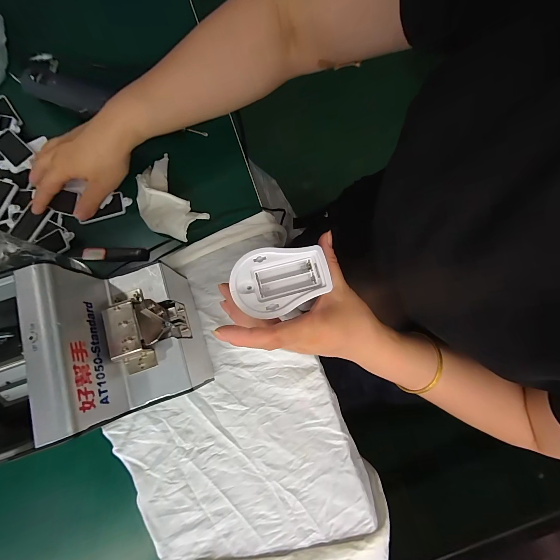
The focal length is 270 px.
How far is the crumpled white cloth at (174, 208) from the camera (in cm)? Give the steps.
Opposite edges: (138, 174), (186, 242)
Physical size ≈ 10.6 cm
Apparent size = √((186 - 138)² + (242 - 174)²) = 83 px
Distance from the camera = focal length · physical size / apparent size = 270 · 10.6 / 83 = 34.5 cm
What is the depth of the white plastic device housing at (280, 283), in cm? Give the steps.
Opposite edges: (228, 283), (332, 283)
Physical size ≈ 9.6 cm
Apparent size = 332 - 228 = 104 px
Distance from the camera = focal length · physical size / apparent size = 270 · 9.6 / 104 = 24.9 cm
